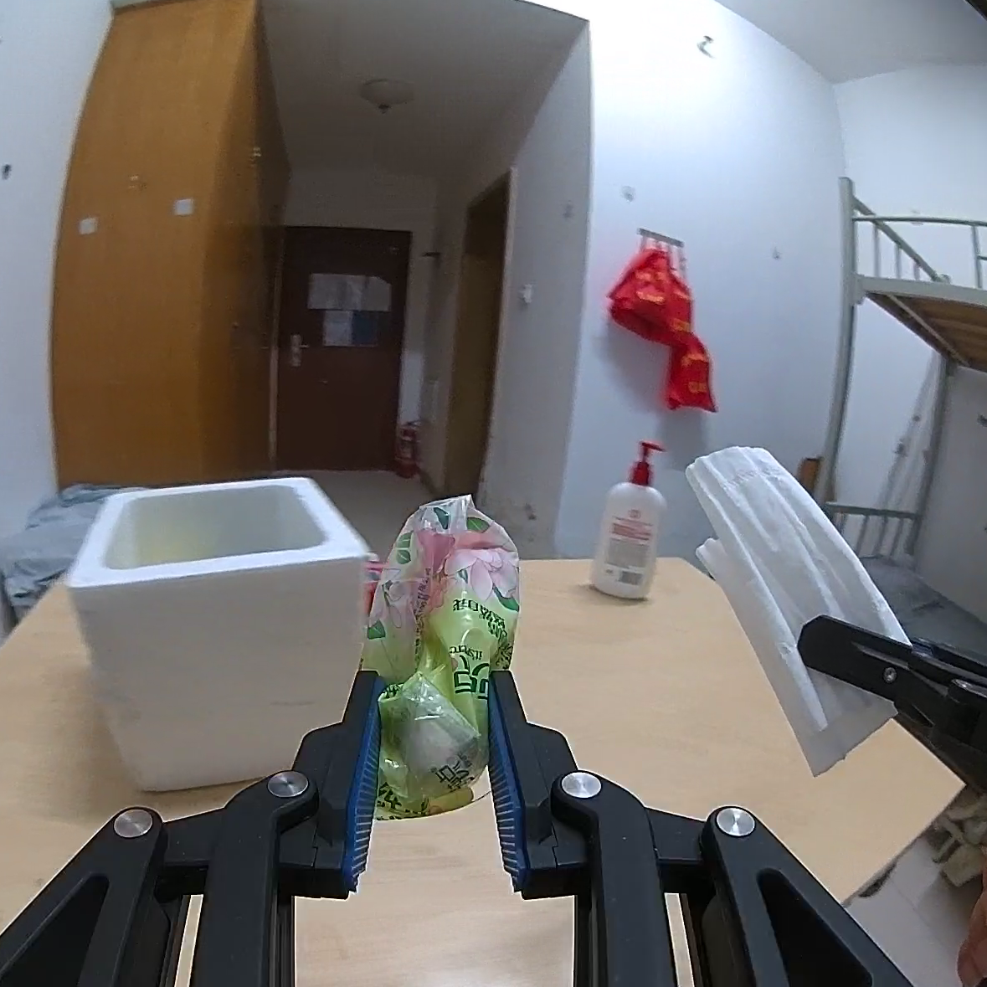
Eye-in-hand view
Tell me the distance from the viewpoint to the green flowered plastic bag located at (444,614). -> The green flowered plastic bag located at (444,614) appears at a camera distance of 122mm.
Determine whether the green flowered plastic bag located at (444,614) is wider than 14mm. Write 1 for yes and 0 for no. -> 1
